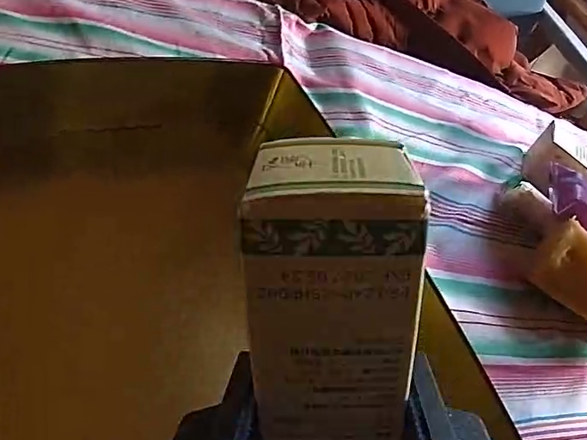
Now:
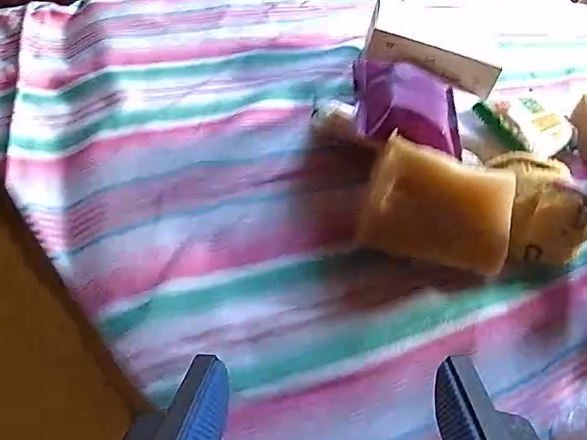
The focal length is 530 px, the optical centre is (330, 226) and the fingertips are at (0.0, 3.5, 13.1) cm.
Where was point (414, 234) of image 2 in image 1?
[566, 290]
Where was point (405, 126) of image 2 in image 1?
[580, 215]
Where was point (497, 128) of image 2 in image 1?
out of view
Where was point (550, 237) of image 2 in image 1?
out of view
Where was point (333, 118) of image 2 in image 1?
[526, 194]
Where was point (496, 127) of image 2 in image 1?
out of view
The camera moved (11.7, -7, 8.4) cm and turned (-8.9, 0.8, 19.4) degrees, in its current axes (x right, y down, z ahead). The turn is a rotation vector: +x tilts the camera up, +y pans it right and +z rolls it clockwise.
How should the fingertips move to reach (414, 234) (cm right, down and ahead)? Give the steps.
In image 1: (566, 290)
Lens distortion: too large to triangulate
Estimated depth ~ 25.6 cm
Right of the camera = (x - centre x) * depth / focal length = (414 - 330) * 25.6 / 530 = 4.1 cm
Down from the camera = (y - centre y) * depth / focal length = (234 - 226) * 25.6 / 530 = 0.4 cm
Offset = (right, down, depth) - fingertips = (4.1, 0.4, 25.6) - (0.0, 3.5, 13.1) = (4.1, -3.1, 12.5) cm
Between the fingers? no
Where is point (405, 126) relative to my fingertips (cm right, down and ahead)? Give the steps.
In image 1: (580, 215)
Lens distortion: too large to triangulate
Estimated depth ~ 26.3 cm
Right of the camera ~ 3.8 cm
Down from the camera ~ -5.1 cm
Offset = (right, down, depth) - fingertips = (3.8, -5.1, 26.3) - (0.0, 3.5, 13.1) = (3.8, -8.6, 13.2) cm
Between the fingers? no
